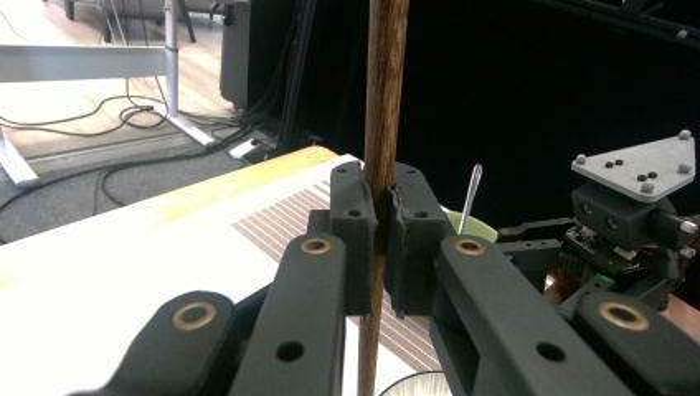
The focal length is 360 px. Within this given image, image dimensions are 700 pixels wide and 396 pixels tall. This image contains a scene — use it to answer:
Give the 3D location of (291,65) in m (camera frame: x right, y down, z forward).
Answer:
(-0.266, -0.608, 1.638)

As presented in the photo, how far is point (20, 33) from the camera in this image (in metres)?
2.483

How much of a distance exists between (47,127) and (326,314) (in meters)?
2.162

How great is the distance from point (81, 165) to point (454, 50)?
5.123 feet

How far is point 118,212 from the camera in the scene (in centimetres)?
44.5

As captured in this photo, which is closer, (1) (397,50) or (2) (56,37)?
(1) (397,50)

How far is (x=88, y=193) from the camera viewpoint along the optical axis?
53.79 inches

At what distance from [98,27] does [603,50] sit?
366.6 cm

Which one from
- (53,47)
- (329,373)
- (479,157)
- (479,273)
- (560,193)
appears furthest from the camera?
(53,47)

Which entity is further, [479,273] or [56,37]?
[56,37]

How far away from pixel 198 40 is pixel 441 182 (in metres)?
3.187

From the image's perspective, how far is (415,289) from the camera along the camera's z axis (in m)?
0.089

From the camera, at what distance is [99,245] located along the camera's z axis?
0.383 meters

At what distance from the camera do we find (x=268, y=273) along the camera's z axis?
0.401m

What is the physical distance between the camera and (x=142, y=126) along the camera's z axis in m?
1.880

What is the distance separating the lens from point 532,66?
1.120 m

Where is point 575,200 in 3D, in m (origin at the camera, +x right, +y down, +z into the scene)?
(0.147, 0.002, 0.232)
